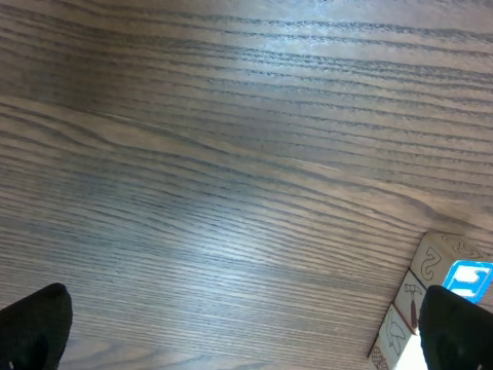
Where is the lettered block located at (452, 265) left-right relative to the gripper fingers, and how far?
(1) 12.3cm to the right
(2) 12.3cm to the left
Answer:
1
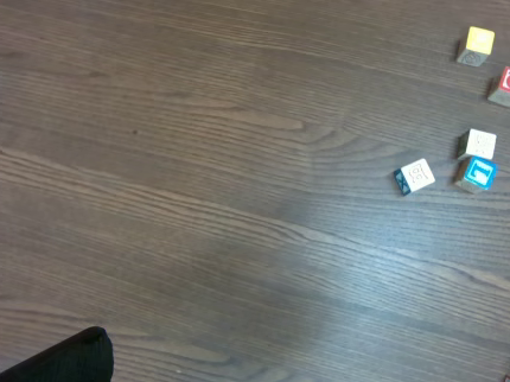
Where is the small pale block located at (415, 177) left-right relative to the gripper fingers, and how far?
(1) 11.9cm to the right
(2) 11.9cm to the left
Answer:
1
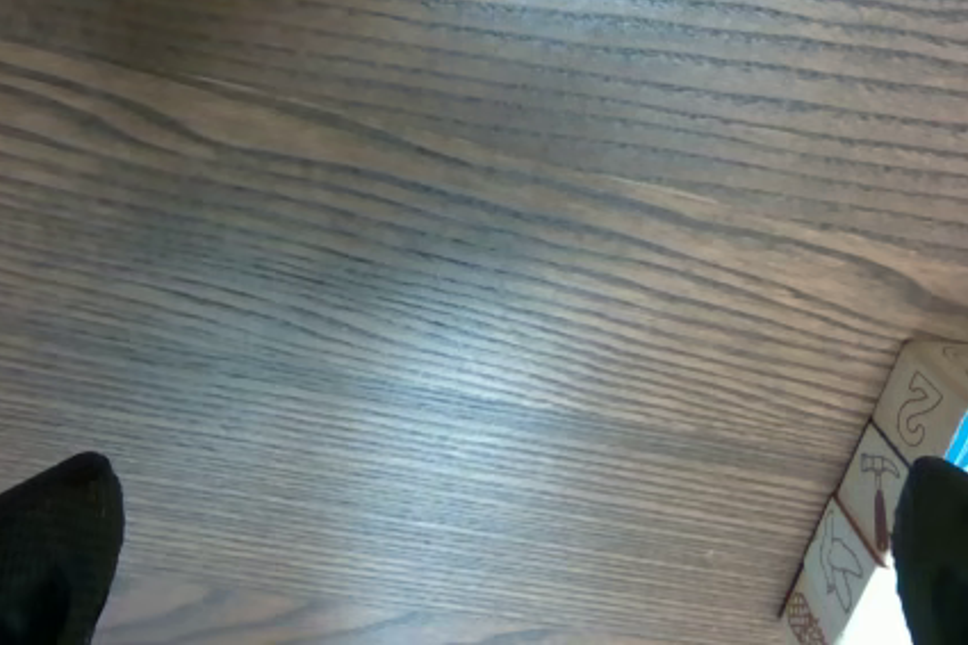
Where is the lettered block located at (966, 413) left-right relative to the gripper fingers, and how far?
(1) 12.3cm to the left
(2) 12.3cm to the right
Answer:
2
